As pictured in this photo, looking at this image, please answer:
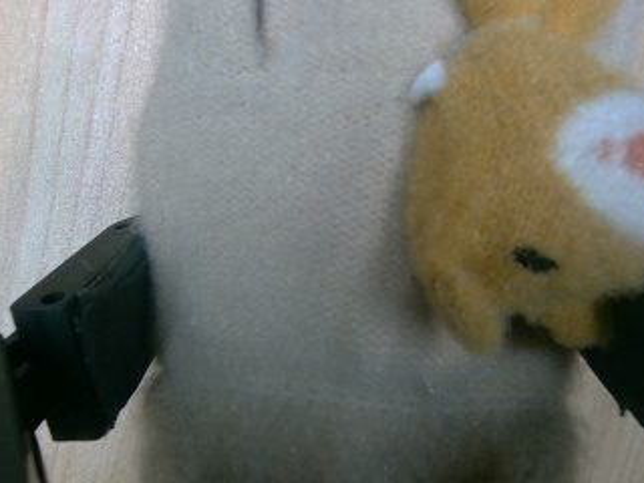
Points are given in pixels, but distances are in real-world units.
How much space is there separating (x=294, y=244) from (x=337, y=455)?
0.132 ft

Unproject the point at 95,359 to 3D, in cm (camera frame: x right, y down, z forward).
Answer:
(-3.1, 1.6, 6.1)

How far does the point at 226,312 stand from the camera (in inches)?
2.75

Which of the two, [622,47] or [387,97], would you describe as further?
[622,47]

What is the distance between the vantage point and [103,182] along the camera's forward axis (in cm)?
9.9

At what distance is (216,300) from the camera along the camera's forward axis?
70 mm

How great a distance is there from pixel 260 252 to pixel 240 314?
11 millimetres

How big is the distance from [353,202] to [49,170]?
76mm

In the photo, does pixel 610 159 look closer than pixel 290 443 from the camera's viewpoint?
Yes

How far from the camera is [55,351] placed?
0.190ft

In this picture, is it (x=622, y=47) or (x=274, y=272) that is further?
(x=622, y=47)

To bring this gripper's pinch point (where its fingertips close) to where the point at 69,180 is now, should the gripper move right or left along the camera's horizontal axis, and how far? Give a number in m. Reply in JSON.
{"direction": "left", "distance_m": 0.063}

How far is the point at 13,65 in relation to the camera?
0.098 m

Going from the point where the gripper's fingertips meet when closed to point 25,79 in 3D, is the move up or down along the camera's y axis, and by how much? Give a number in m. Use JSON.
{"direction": "up", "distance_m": 0.032}

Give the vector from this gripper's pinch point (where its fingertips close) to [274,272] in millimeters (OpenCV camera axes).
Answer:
(-13, 9, -40)

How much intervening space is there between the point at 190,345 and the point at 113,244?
0.022 metres

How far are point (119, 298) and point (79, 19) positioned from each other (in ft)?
0.229

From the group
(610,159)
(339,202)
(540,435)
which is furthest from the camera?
(540,435)

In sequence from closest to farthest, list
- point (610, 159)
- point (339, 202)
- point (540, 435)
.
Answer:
point (610, 159) < point (339, 202) < point (540, 435)

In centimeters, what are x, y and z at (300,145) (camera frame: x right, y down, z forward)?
(-0.3, -1.4, 6.5)

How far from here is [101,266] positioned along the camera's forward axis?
68 mm

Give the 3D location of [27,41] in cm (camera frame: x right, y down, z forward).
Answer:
(-6.6, -4.5, 9.8)

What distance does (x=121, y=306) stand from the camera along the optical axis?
0.223ft

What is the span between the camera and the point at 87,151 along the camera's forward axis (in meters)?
0.099

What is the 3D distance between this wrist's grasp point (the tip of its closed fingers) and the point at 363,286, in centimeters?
4.4

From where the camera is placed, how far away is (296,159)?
0.213 feet
